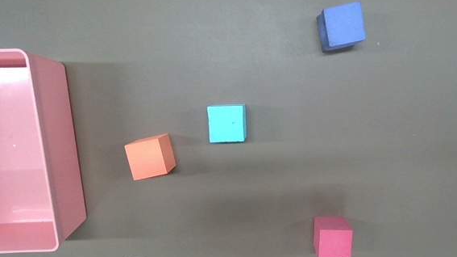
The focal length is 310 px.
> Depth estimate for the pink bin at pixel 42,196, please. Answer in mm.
597 millimetres.
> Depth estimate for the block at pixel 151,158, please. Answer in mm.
525 millimetres.
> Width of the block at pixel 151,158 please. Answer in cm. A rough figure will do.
The block at pixel 151,158: about 8 centimetres.
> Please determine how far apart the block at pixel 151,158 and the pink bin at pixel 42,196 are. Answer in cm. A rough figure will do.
Estimated: 26 centimetres.
